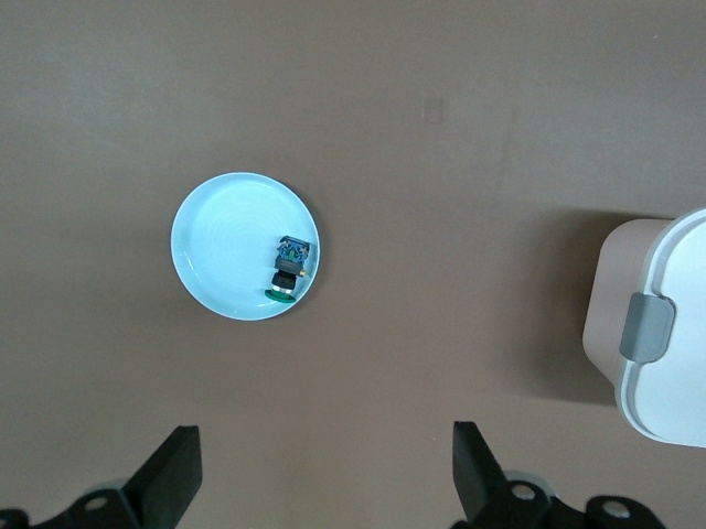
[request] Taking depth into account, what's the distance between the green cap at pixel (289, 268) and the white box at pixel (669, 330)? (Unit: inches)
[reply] Roughly 15 in
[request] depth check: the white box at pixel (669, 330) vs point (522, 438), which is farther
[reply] Point (522, 438)
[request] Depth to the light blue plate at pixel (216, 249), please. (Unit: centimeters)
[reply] Roughly 54 cm
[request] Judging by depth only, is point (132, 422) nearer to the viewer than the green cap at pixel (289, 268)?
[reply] No
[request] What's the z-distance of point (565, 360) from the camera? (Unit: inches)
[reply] Roughly 22 in
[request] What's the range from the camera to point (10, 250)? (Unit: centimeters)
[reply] Roughly 55 cm
